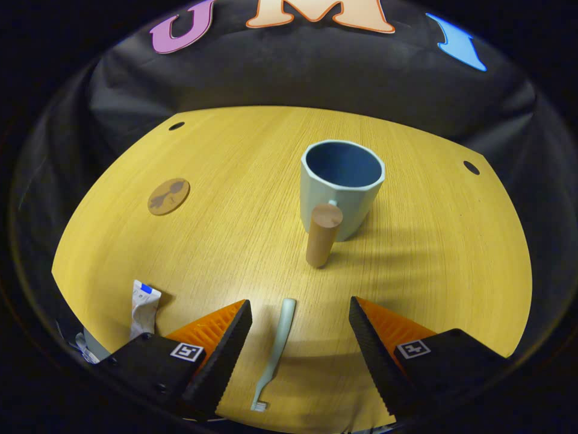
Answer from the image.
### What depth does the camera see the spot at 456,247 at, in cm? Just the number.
20.2

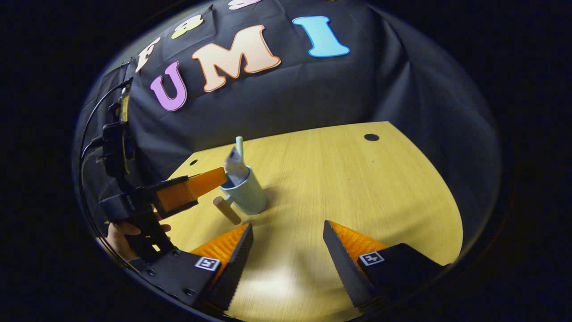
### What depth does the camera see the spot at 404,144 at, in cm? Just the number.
35.6

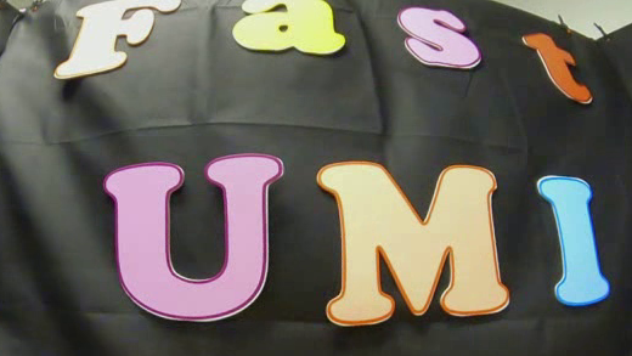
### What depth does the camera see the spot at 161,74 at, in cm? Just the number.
76.5

